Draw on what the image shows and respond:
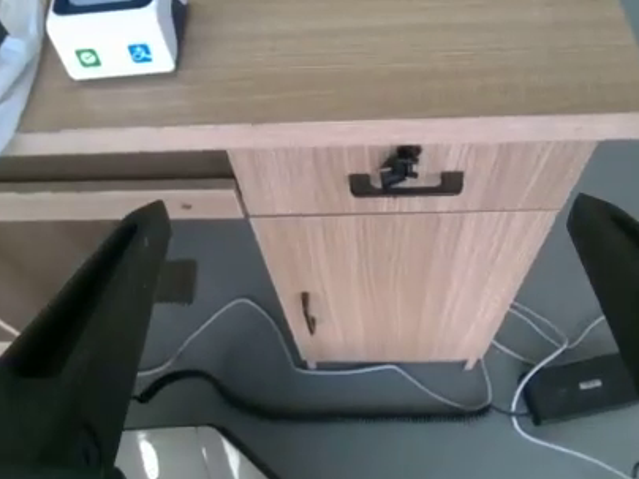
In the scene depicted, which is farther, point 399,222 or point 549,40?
point 399,222

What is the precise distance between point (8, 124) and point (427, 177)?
0.354 meters

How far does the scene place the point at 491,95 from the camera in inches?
16.16

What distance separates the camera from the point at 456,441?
94.4cm

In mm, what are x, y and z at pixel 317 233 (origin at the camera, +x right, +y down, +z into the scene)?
(-2, -8, 562)

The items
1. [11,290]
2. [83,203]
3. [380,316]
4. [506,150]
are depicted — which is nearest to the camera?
[506,150]

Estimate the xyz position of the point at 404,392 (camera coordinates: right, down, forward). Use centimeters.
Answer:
(16.2, 29.2, 98.4)

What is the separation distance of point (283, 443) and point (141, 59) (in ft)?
2.464

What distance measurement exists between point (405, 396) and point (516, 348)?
0.799ft

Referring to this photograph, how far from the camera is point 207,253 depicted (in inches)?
45.74

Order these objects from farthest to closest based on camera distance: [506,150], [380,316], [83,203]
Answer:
[380,316] → [83,203] → [506,150]

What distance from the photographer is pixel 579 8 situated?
45.8 centimetres

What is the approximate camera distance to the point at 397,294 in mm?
685

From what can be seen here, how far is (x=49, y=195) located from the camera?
20.44 inches

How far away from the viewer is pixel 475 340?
816mm

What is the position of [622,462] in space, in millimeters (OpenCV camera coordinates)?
(545, 401, 915)

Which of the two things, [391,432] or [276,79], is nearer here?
[276,79]

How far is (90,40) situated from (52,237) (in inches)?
27.88

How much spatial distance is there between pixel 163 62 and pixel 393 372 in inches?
29.65

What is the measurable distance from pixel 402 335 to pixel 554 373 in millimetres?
348

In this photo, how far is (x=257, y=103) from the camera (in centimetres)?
42.4

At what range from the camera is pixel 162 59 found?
432mm

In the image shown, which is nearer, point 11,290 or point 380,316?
point 380,316
